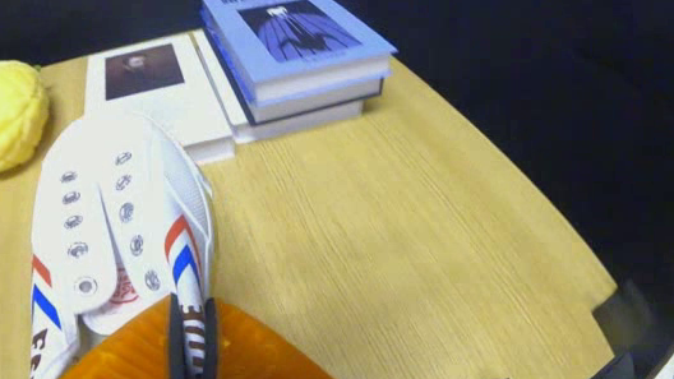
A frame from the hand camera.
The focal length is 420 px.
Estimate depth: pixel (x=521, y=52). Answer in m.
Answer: Somewhere near 0.865 m.
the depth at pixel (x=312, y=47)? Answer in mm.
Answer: Around 435 mm.
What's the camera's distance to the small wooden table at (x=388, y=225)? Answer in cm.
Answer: That's 39.8 cm.
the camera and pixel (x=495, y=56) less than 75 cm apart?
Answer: No
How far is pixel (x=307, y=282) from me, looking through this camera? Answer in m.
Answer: Around 0.352 m.
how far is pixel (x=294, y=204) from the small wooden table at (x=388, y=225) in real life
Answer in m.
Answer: Looks like 0.095 m.
